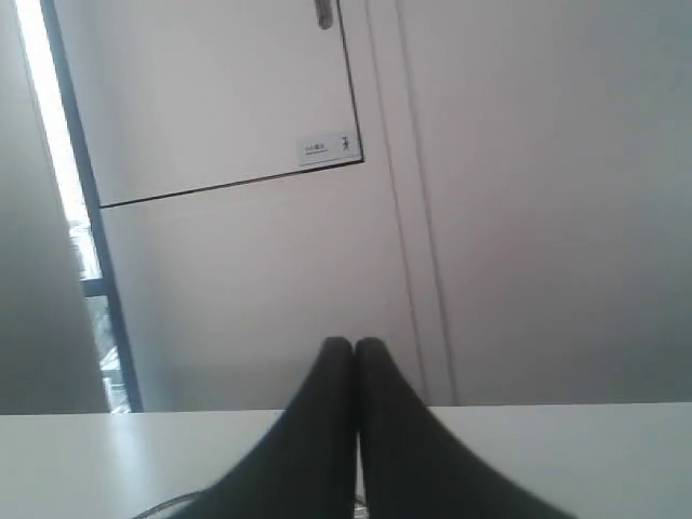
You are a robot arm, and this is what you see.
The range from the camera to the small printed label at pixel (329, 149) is 110 cm.
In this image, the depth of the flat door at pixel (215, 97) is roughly 115 cm.
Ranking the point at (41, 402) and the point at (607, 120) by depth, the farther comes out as the point at (41, 402).
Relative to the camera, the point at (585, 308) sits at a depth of 101 cm.
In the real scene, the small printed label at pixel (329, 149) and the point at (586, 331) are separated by 61 cm, point to point.
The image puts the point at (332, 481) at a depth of 7 cm.
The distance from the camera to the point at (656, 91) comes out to 91 cm.
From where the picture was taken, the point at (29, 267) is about 119 cm away.
